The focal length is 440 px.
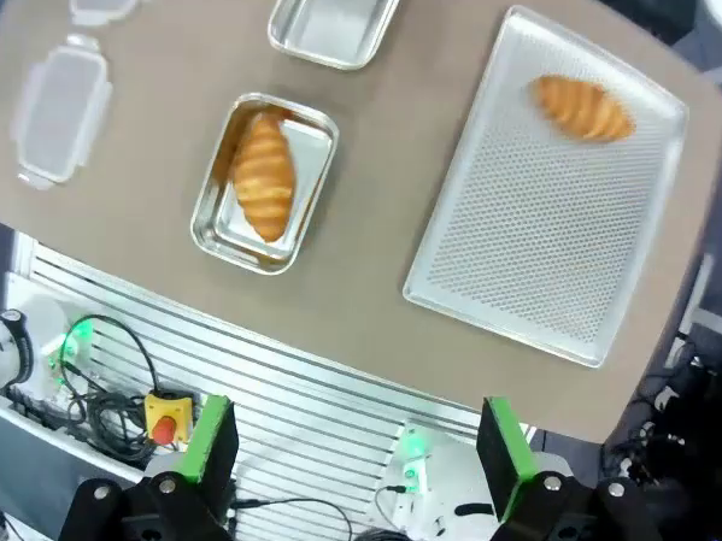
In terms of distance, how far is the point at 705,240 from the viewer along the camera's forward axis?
4.649 ft

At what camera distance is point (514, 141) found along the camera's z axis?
0.505m

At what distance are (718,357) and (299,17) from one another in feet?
6.819

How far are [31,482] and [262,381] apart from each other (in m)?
0.630

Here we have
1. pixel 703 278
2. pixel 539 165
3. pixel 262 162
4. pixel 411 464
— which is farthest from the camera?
pixel 703 278

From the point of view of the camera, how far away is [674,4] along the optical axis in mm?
872

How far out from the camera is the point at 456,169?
51.1 centimetres

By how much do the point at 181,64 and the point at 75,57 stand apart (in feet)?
0.611

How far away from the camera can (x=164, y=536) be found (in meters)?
0.081

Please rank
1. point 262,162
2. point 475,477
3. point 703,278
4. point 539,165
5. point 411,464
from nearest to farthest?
point 262,162 → point 539,165 → point 475,477 → point 411,464 → point 703,278

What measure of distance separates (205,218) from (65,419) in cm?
59.4

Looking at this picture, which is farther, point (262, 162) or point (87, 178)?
point (87, 178)

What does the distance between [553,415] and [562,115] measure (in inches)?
16.11

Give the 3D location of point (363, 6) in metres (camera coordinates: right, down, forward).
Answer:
(0.003, -0.328, 0.475)

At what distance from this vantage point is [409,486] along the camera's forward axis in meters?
0.677

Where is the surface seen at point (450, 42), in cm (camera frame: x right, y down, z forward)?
(11.1, -28.3, 48.6)

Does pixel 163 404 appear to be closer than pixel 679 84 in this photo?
No

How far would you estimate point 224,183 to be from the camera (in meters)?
0.502

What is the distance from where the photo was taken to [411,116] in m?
0.503

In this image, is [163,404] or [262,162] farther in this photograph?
[163,404]

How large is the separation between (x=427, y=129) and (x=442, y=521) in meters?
0.532

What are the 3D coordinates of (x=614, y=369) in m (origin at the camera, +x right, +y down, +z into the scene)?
(0.370, 0.142, 0.553)

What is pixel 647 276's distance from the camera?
1.741ft
